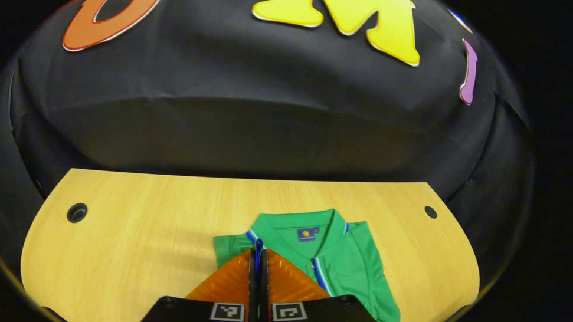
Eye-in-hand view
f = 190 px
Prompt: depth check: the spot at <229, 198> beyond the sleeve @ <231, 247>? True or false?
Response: true

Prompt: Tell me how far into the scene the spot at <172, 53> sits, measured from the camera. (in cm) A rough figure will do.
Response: 20 centimetres

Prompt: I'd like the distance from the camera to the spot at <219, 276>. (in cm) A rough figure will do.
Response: 9 centimetres

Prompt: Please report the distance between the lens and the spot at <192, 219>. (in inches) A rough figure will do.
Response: 10 inches

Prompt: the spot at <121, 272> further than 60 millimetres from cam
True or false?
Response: true

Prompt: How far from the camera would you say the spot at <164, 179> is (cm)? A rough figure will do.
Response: 31 centimetres

